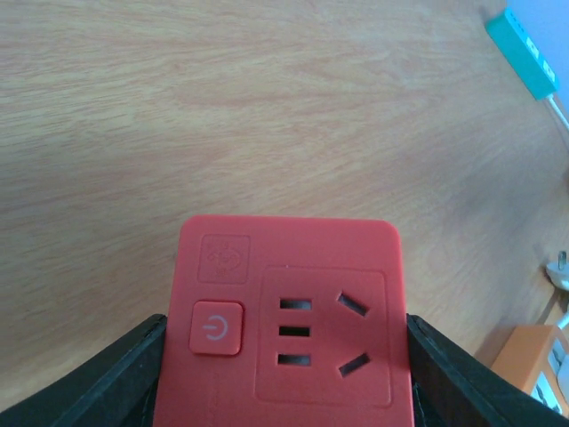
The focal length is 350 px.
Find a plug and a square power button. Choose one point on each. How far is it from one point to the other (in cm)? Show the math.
Plug: at (557, 270), depth ≈ 38.1 cm
Square power button: at (216, 320), depth ≈ 8.3 cm
Difference across the image ≈ 32.3 cm
Depth difference = 38.1 − 8.3 = 29.8 cm
Straight-line distance = √(difference across the image² + depth difference²) = √(32.3² + 29.8²) = 43.9 cm
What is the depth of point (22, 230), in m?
0.141
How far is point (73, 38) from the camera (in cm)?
17.8
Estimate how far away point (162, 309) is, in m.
0.160
